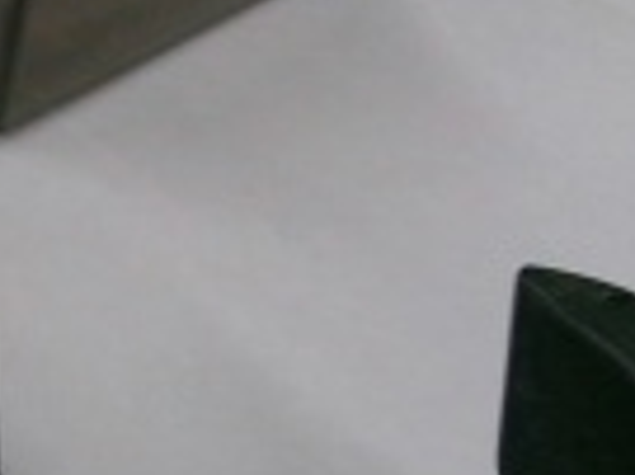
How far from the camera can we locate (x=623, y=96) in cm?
26.9

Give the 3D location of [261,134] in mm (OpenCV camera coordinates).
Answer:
(-12, -21, 207)

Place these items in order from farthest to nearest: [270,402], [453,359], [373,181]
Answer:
[373,181], [453,359], [270,402]

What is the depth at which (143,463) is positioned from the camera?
14.9 cm

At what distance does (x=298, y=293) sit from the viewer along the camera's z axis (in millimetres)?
182

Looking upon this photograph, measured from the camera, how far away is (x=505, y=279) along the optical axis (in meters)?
0.205

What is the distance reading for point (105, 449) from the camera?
14.8 centimetres

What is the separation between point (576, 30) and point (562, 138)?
0.161 feet

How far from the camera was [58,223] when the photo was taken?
17.2 centimetres

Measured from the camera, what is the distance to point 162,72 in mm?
208

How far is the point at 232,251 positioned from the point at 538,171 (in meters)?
0.083

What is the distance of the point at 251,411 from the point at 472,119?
4.03 inches

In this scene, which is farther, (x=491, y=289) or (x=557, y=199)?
(x=557, y=199)

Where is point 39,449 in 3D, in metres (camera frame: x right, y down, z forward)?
(-0.040, 0.031, 0.143)

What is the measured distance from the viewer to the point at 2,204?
6.69 inches

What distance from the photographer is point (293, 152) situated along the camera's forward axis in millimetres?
207

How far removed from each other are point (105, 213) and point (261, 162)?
0.037m

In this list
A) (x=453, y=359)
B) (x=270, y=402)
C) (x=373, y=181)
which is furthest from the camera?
(x=373, y=181)

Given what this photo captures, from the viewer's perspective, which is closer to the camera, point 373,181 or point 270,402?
point 270,402

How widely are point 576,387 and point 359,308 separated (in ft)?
0.316

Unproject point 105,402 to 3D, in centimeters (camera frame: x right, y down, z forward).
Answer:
(-3.2, 2.5, 15.3)

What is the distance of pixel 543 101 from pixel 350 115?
0.183 feet
